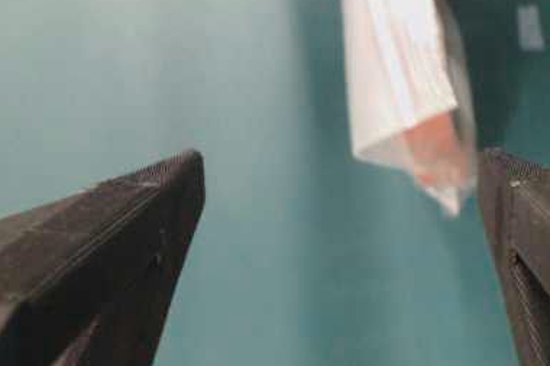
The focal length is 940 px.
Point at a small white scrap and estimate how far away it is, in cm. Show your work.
Pixel: (529, 28)
Edge pixels: (525, 4), (533, 51)
Apparent span = √((533 - 525)² + (51 - 4)²) = 48 px
Real span ≈ 2.1 cm
Depth = focal length · real span / apparent span = 940 · 2.1 / 48 = 41.1 cm
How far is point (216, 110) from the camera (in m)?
0.406
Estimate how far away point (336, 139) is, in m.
0.394
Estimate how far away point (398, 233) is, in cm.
38.1
